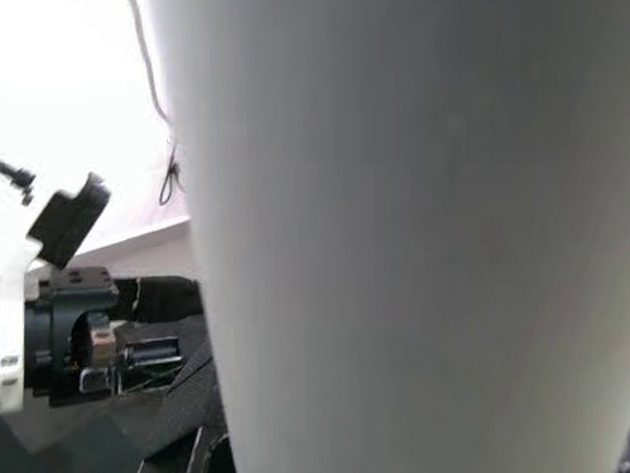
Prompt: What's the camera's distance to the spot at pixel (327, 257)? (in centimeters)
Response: about 5.0 cm

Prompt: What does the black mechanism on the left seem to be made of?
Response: Metal and plastic, by the look of it

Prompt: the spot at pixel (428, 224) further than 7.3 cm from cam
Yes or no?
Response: no

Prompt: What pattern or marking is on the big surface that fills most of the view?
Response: None visible, just plain with soft shading

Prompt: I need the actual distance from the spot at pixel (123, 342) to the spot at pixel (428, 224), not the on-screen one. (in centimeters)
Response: about 21.0 cm

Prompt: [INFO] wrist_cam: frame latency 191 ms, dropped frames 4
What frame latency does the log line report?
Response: 191 ms

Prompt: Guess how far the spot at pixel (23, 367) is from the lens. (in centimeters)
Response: about 23.5 cm

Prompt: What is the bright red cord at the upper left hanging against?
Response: The cord is dark grey, not bright red, and it hangs against a bright white background.

